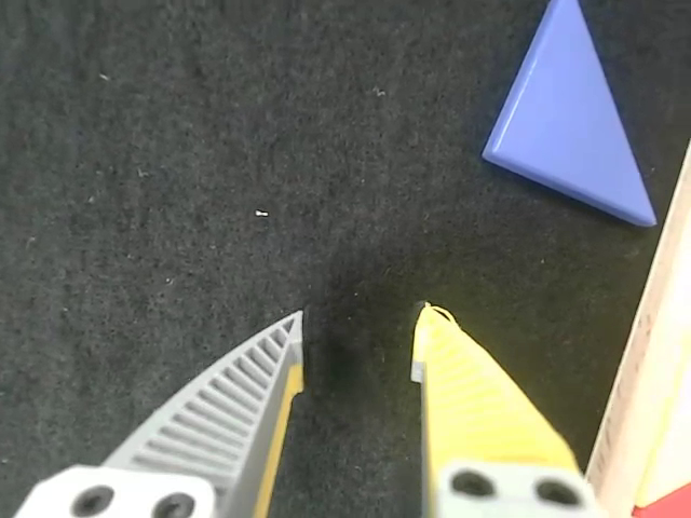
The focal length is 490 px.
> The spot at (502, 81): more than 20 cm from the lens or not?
Nope
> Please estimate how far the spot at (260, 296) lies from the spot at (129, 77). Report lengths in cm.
6.8 cm
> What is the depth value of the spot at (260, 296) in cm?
13.5 cm
